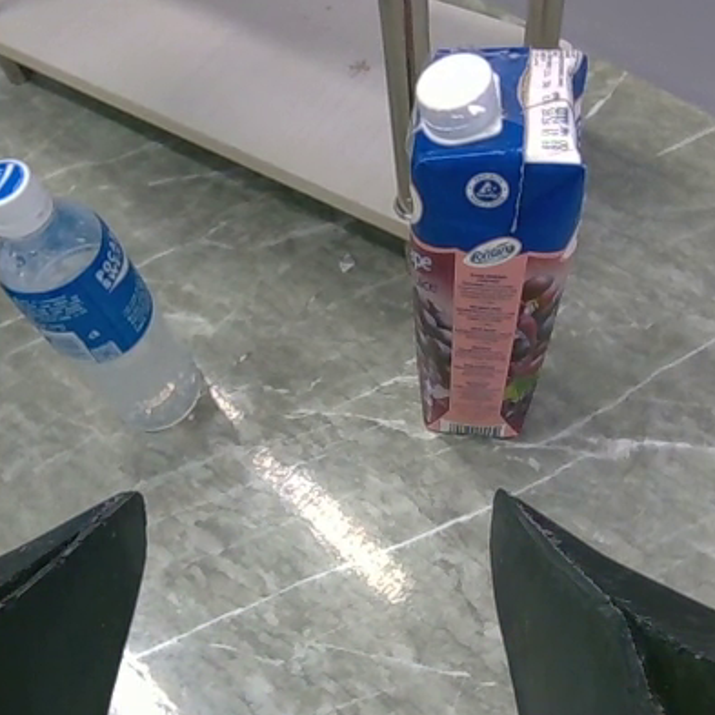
To tap the Pocari Sweat bottle at (64, 270) on the edge farthest from the gripper, which edge should the gripper aim for, right or left as seen by the camera?
Left
Nudge the metal leg at (408, 33) a little rightward in the picture: are the Pocari Sweat bottle at (64, 270) and the metal leg at (408, 33) then further apart or closer together?
Further apart
To back away from the carton at (497, 184), should the gripper move toward the right or left side of the image?
Left
